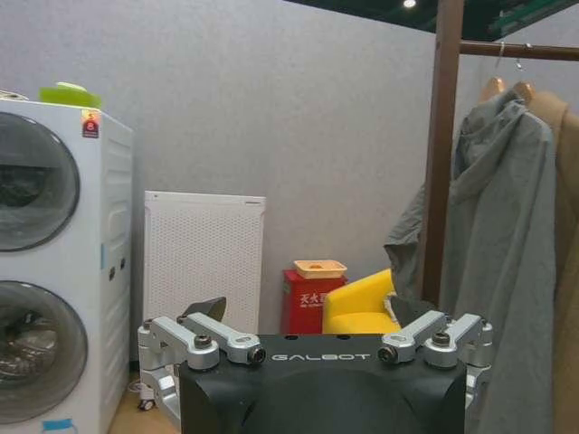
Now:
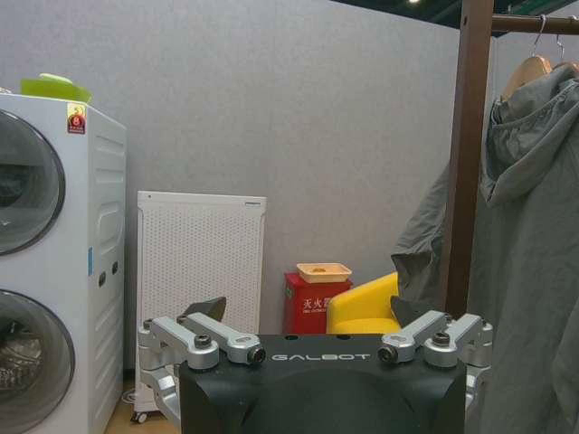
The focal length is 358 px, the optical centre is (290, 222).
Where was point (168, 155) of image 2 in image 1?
[172, 157]
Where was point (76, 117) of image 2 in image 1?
[90, 122]
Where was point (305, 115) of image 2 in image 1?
[302, 118]
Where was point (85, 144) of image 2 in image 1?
[98, 147]
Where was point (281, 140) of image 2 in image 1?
[280, 143]
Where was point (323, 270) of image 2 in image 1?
[319, 267]
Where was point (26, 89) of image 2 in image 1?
[44, 96]
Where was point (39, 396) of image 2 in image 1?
[55, 381]
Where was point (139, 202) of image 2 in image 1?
[146, 201]
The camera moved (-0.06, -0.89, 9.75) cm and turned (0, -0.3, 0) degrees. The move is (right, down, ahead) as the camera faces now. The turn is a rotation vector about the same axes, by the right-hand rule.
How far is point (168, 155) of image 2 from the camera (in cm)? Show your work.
Same point in image 1: (172, 157)
Lens distortion: small
Corrected for the turn = (172, 157) rotated by (0, 0.3, 0) degrees = (174, 157)
Disparity in x = 174 − 168 = 6 px, too small to triangulate
Depth ≈ 187.6 cm
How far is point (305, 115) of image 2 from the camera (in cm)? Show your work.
Same point in image 1: (302, 118)
Lens distortion: small
Corrected for the turn = (302, 118) rotated by (0, 0.3, 0) degrees = (304, 118)
Disparity in y = 118 − 115 = 3 px, too small to triangulate
Depth ≈ 205.3 cm
